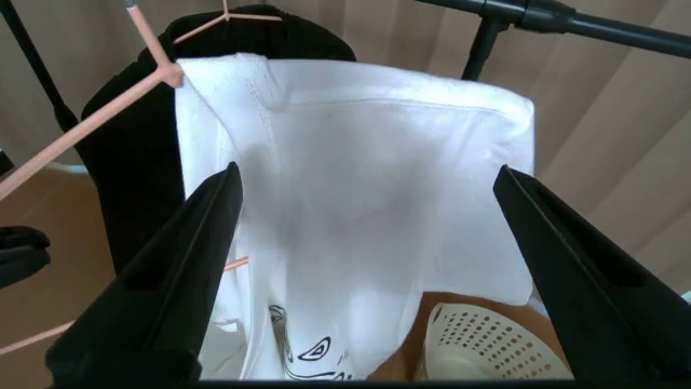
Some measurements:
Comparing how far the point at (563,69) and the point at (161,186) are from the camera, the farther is the point at (563,69).
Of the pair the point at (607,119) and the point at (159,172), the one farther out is the point at (607,119).
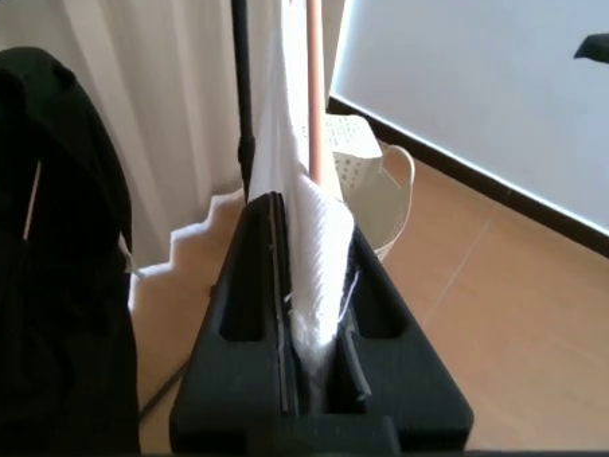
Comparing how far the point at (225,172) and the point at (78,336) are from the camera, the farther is the point at (225,172).
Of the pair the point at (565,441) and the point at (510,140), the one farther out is the point at (510,140).
